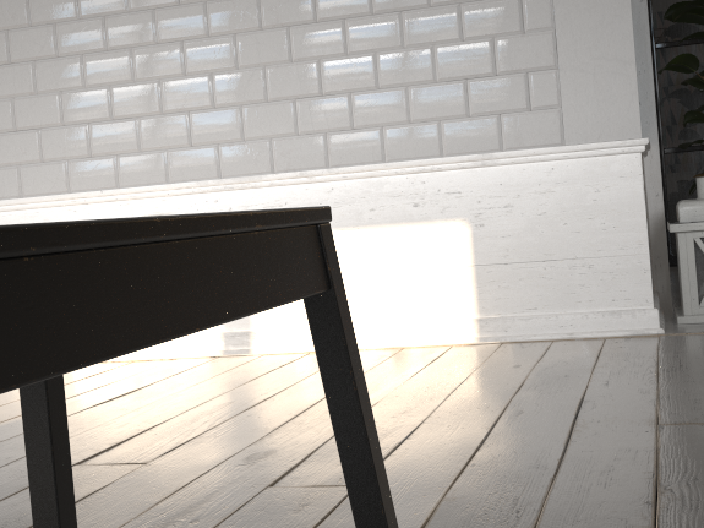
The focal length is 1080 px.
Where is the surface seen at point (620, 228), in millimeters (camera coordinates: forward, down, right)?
(3314, -109, 823)

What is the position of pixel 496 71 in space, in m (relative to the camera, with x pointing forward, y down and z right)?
(3.38, -0.60, 0.45)

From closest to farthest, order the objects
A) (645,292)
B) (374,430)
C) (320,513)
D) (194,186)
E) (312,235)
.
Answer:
(312,235), (374,430), (320,513), (645,292), (194,186)

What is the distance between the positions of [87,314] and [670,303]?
3401 mm

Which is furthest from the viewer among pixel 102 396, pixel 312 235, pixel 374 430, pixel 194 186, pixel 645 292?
pixel 194 186

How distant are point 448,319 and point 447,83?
0.75m

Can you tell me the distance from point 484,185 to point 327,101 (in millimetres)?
582

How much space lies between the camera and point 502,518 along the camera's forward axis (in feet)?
5.06

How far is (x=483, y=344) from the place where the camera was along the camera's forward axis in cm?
339

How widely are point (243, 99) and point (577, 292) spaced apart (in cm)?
126

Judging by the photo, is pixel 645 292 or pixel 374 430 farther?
pixel 645 292

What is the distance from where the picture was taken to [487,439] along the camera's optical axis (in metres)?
2.06

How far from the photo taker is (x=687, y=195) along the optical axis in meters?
5.91

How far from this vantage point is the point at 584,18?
10.7 feet

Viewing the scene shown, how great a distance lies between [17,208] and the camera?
153 inches

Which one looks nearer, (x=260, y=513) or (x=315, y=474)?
(x=260, y=513)

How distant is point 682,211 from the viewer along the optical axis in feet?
11.4

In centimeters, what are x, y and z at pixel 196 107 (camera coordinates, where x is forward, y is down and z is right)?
(365, -53, -53)

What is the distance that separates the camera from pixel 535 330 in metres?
3.39

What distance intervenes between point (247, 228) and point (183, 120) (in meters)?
2.79

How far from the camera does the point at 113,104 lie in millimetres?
3730

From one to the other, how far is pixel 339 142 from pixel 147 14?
816 mm

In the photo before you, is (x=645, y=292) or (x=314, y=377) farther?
(x=645, y=292)
